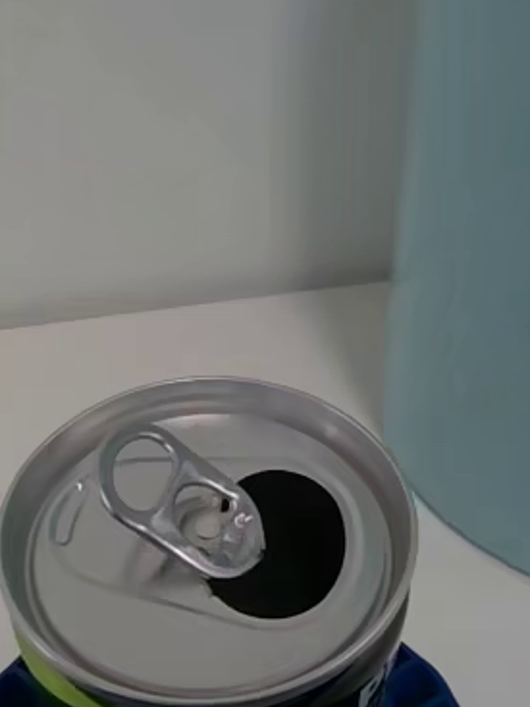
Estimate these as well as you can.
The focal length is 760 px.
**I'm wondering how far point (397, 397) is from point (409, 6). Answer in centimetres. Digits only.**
13.7

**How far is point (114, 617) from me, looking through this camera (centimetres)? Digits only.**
9.2

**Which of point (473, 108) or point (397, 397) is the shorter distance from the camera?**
point (473, 108)

